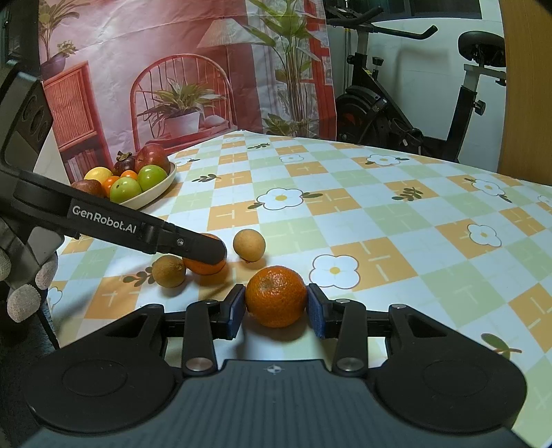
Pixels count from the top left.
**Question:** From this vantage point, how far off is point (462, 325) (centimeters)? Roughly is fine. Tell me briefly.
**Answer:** Roughly 12 cm.

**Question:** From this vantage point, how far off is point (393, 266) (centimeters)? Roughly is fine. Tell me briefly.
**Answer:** Roughly 18 cm.

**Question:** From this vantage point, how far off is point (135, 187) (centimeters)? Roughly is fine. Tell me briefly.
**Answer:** Roughly 30 cm.

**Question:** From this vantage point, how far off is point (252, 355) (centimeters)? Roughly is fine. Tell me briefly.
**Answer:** Roughly 13 cm.

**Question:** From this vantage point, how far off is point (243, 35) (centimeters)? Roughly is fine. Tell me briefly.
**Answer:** Roughly 80 cm.

